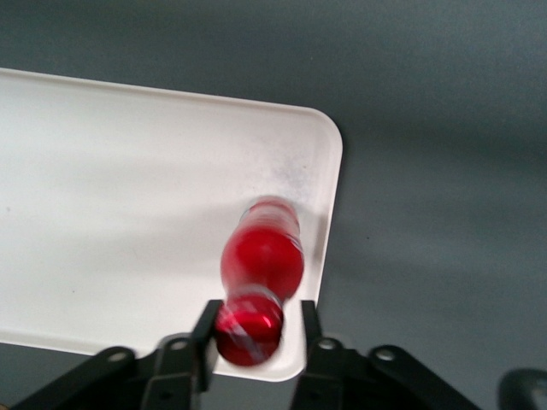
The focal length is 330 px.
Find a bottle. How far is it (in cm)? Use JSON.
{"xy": [262, 256], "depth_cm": 17.6}
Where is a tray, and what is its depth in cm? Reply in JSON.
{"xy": [130, 183], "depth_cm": 30.8}
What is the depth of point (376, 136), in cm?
29.4
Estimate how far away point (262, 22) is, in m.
0.279
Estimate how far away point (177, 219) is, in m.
0.312
